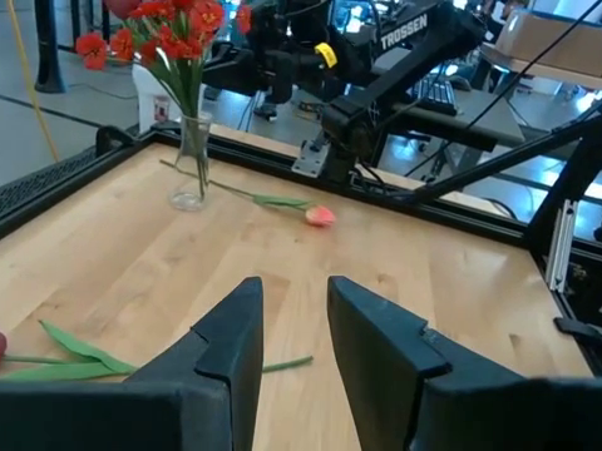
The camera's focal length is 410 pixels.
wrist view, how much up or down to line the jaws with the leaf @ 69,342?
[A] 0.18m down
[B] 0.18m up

[A]

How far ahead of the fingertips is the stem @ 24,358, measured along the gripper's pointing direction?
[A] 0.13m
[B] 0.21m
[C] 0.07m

[B]

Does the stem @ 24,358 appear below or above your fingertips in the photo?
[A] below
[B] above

[A]

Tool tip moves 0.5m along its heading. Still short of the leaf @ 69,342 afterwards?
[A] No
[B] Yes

[A]

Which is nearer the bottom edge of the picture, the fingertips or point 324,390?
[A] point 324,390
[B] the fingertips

[A]

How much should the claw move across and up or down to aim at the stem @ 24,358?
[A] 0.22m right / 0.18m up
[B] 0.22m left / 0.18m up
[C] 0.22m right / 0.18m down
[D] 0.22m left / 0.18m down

[D]

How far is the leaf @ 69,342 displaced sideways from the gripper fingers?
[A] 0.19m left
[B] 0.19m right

[A]

